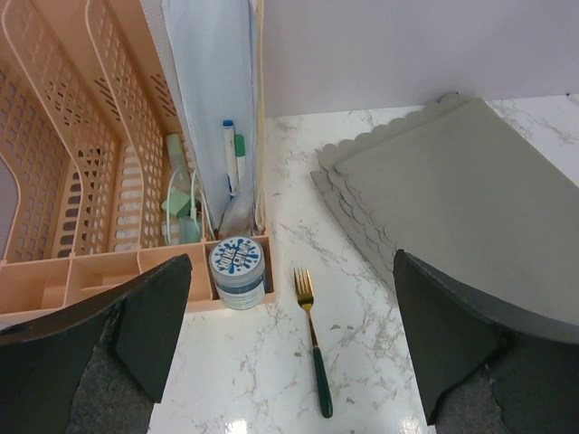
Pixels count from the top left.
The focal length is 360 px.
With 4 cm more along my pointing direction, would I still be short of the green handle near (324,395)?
no
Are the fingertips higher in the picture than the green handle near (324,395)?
Yes.
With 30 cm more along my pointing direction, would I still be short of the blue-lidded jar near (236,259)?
no
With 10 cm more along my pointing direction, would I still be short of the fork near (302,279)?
yes
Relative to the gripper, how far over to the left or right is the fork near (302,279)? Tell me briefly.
The TCP must translate sideways to align with the fork near (302,279), by 13 mm right.
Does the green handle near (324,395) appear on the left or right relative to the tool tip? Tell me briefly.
Compared with the jaws, the green handle near (324,395) is off to the right.
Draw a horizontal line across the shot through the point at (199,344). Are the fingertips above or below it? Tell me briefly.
The fingertips appear above the point at (199,344) in the shot.
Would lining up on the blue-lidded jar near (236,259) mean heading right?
no
